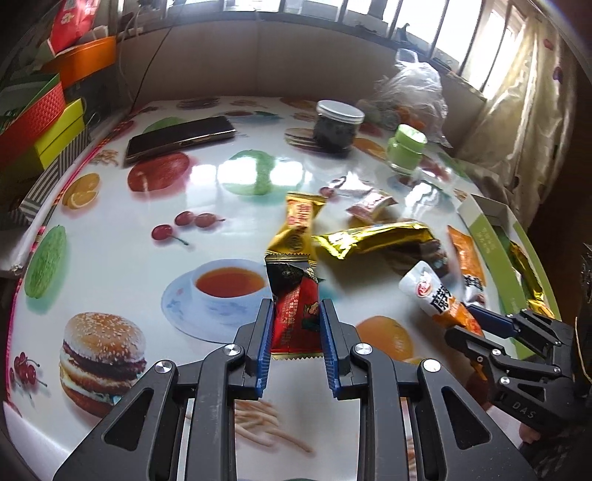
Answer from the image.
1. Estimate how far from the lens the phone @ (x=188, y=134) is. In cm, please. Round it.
26 cm
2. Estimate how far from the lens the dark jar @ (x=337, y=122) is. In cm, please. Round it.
28 cm
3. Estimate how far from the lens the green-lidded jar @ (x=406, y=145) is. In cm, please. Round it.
28 cm
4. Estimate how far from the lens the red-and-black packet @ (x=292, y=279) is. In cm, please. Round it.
11 cm
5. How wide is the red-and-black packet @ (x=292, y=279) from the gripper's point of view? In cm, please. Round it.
2 cm
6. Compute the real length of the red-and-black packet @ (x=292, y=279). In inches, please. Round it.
2 in
